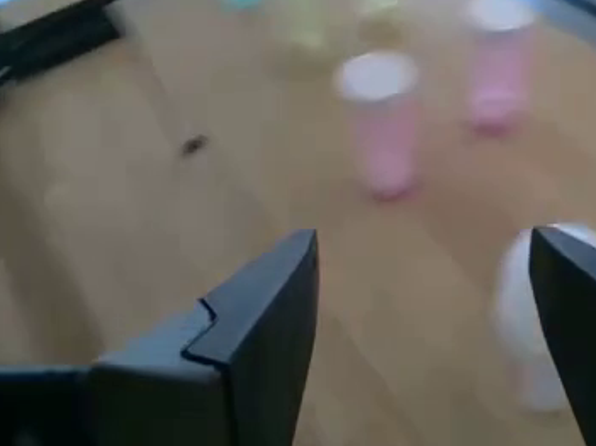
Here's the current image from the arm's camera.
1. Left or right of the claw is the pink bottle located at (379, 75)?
left
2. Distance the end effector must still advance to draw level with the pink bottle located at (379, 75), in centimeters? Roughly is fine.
11 centimeters
